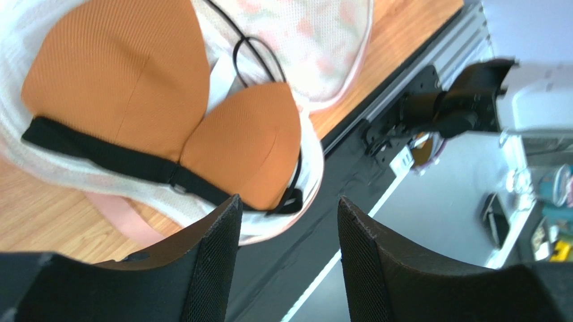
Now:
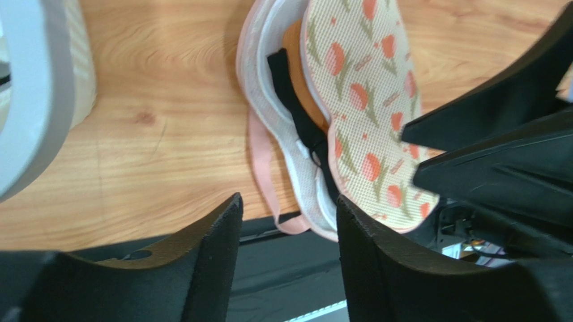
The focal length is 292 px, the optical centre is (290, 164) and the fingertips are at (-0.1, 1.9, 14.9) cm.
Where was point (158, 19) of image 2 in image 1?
out of view
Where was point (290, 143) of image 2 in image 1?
[147, 188]
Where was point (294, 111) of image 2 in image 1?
[120, 162]
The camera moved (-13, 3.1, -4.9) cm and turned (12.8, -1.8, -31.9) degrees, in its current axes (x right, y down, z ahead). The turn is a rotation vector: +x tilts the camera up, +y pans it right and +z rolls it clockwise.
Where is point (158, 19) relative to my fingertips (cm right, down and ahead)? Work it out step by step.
In image 1: out of view, so can't triangulate
Depth ≈ 25.3 cm
Right of the camera ≈ -11.6 cm
Down from the camera ≈ -12.8 cm
From the fingertips = (right, down, depth) - fingertips = (-11.6, -12.8, 25.3) - (-0.1, 1.9, 14.9) = (-11.5, -14.7, 10.4) cm
Between the fingers? no
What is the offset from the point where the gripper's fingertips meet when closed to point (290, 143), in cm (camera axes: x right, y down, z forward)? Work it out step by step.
In image 1: (147, 188)
Lens distortion: small
Without the rotation = (147, 188) rotated by (-12.8, 1.8, 31.9) degrees = (147, 173)
Parallax in x = 147 - 290 = -143 px
Pixels from centre = 147 - 290 = -143 px
Depth = (focal length × move right - pixels from centre × move ahead) / parallax = (292 × (-13) - (-143) × (-4.9)) / (-143) = (-3796 - 700.7) / (-143) = -4496.7 / (-143) = 31.4 cm
Right of the camera = (x - centre x) × depth / focal length = (290 - 290) × 31.4 / 292 = 0.0 cm
Down from the camera = (y - centre y) × depth / focal length = (143 - 164) × 31.4 / 292 = -2.3 cm
From the fingertips = (right, down, depth) - fingertips = (0.0, -2.3, 31.4) - (-0.1, 1.9, 14.9) = (0.1, -4.2, 16.5) cm
Between the fingers? no
